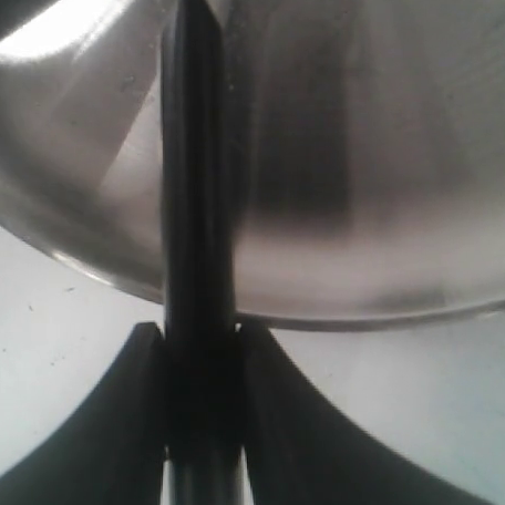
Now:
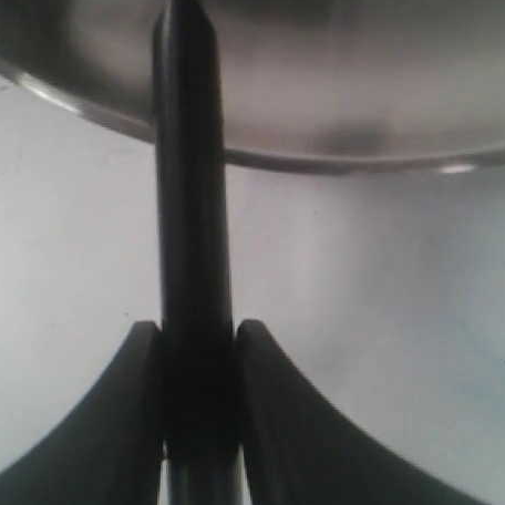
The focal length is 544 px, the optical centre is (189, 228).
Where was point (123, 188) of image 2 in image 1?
hidden
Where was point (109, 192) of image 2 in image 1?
hidden
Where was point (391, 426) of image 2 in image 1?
out of view
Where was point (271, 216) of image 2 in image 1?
hidden
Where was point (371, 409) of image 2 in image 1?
out of view
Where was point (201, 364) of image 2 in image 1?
on the gripper
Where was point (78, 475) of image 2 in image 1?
on the gripper
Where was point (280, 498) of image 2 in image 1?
on the gripper
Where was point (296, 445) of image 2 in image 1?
on the gripper
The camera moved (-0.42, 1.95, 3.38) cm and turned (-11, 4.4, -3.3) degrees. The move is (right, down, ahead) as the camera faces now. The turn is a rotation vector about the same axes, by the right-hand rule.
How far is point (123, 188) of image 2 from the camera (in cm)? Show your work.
In image 1: hidden, so can't triangulate
Estimated depth ~ 13.4 cm
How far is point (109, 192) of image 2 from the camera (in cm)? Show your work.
In image 1: hidden, so can't triangulate
Estimated depth ~ 13.4 cm
